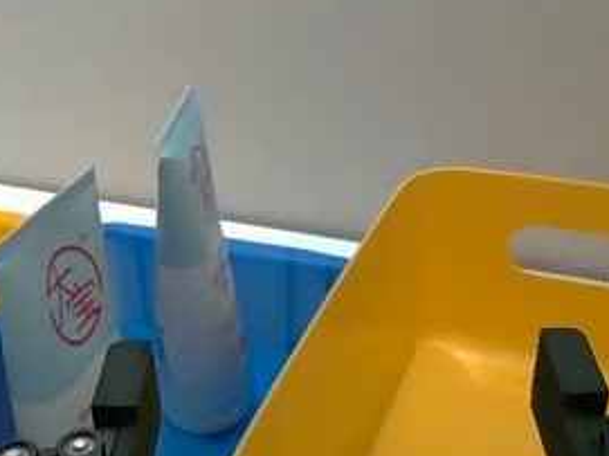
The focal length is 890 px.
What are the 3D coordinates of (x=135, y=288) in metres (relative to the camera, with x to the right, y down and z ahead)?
(-0.097, 0.035, 0.509)

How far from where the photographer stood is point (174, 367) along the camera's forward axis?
42.1 cm

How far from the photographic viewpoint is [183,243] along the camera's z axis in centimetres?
38.1

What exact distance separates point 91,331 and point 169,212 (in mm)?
71

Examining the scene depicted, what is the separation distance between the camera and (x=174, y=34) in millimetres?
604

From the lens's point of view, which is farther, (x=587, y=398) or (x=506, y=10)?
(x=506, y=10)

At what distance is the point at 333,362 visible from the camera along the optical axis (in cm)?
35.8

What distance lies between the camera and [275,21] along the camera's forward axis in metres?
0.573

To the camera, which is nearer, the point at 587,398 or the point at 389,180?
the point at 587,398

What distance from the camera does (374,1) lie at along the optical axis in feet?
1.784

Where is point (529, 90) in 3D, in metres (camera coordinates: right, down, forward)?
(0.136, -0.083, 0.537)

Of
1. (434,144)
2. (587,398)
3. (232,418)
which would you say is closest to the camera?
(587,398)

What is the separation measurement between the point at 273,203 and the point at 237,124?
0.063 m

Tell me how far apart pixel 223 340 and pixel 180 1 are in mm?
270

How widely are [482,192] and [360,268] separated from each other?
0.094m

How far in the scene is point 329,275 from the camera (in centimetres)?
47.4

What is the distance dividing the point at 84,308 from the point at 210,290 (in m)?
0.090

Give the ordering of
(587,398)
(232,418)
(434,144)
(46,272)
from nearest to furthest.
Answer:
(587,398) < (46,272) < (232,418) < (434,144)

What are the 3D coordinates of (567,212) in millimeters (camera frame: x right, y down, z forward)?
(128, -8, 428)

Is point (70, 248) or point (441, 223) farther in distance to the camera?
point (441, 223)

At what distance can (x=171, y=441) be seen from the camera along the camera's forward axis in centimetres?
43.8

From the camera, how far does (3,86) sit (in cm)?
67.8

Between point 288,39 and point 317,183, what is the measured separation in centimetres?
10.3
